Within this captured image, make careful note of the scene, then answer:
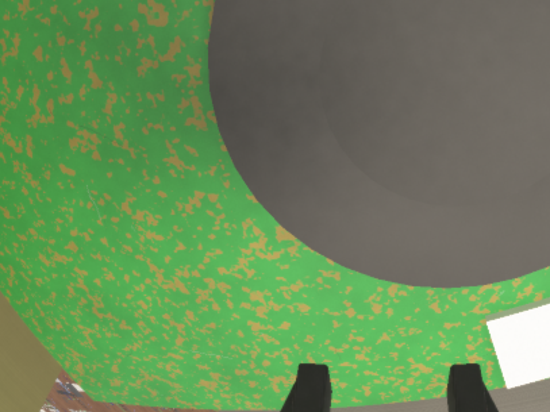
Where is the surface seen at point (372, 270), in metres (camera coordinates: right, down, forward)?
(0.052, 0.036, 0.243)

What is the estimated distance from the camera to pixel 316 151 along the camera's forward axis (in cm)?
21.6

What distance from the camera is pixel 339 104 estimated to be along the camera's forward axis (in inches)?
8.02

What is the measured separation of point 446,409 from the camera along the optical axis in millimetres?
561

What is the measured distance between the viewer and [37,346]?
19.92 inches

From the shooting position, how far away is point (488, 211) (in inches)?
8.48

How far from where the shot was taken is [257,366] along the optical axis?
340mm

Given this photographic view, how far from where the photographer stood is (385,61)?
18.7cm

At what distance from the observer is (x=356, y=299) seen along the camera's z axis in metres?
0.277

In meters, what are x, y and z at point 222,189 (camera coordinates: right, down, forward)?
(-0.029, -0.009, 0.251)

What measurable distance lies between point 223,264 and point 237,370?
116 mm

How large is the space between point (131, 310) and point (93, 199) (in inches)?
3.88
